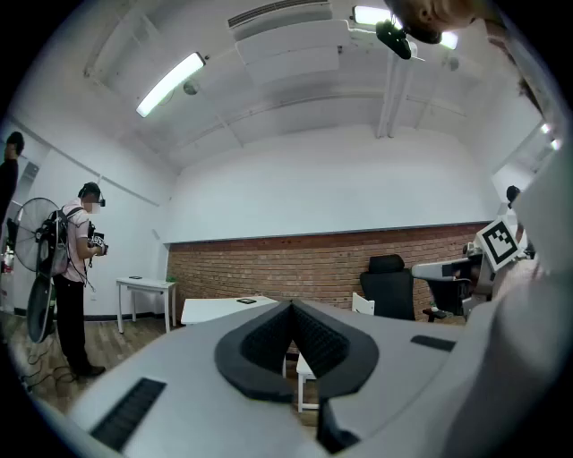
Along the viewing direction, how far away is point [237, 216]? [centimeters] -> Looks like 166.0 centimeters.
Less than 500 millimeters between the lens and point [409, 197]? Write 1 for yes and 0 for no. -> 0
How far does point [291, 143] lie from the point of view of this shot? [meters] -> 1.786 meters.
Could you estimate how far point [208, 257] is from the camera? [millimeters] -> The camera is 1804 millimeters from point [208, 257].
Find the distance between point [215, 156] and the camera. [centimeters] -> Somewhere near 221.7 centimeters.
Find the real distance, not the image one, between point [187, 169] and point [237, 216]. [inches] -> Roughly 82.8 inches.
